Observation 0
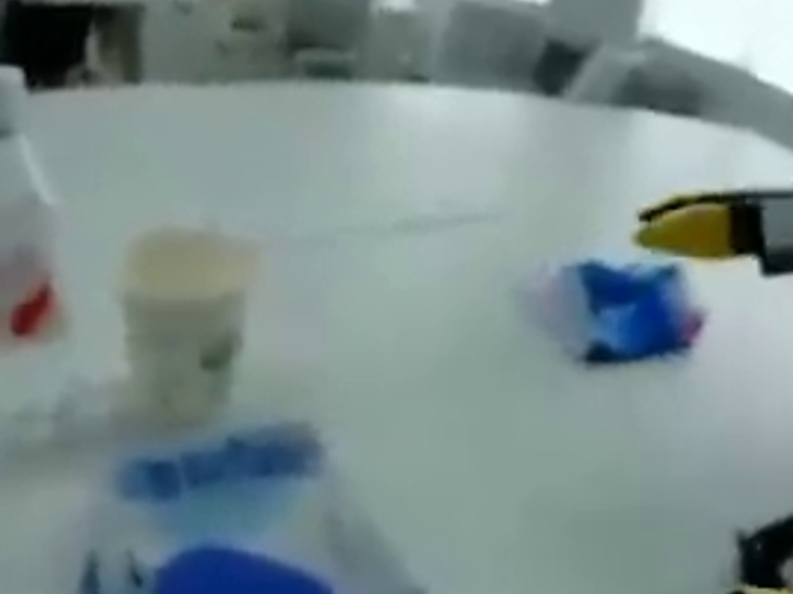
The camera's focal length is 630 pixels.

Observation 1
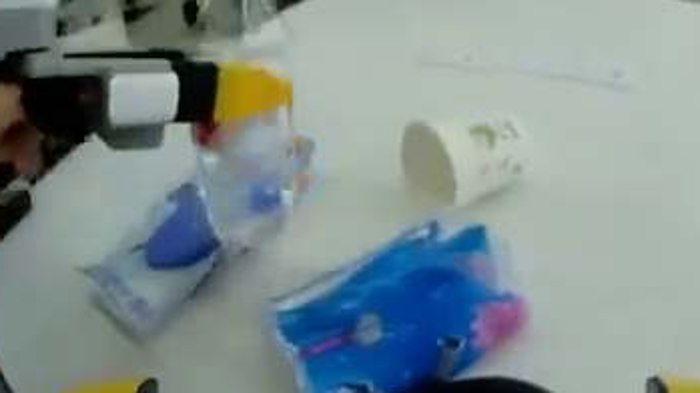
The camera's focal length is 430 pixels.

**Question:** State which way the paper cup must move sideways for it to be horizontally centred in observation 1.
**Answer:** left

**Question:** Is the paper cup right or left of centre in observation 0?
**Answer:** left

